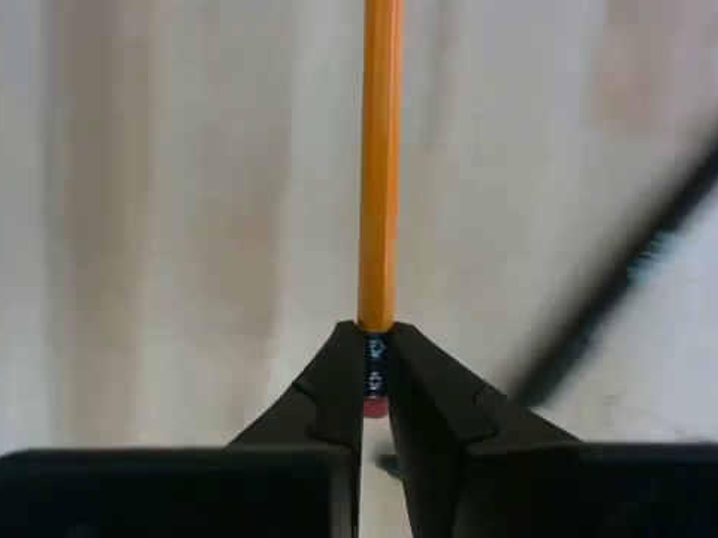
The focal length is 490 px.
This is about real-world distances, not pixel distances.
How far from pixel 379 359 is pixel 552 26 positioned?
0.403 feet

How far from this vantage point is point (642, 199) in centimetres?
16.5

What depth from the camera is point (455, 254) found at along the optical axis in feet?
0.534

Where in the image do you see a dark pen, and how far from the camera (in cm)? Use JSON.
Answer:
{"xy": [646, 245], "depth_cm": 16.7}

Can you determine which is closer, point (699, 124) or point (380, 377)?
point (380, 377)

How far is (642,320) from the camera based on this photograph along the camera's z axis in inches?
6.71

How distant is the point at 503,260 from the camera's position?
0.164 m

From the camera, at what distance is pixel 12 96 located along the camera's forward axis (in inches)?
5.66

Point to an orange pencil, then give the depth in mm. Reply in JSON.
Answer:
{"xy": [382, 165], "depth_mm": 101}

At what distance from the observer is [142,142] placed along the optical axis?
0.490ft

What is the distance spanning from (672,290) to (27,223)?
0.705 ft

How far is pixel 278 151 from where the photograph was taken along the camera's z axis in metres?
0.153

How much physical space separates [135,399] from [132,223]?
0.196 feet

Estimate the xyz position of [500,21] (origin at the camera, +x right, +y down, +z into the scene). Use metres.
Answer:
(0.044, -0.077, 0.152)

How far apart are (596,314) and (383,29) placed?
0.123m

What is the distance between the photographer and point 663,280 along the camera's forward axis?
0.169m

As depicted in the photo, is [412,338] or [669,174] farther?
[669,174]

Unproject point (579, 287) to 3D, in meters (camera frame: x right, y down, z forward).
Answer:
(0.074, 0.006, 0.168)
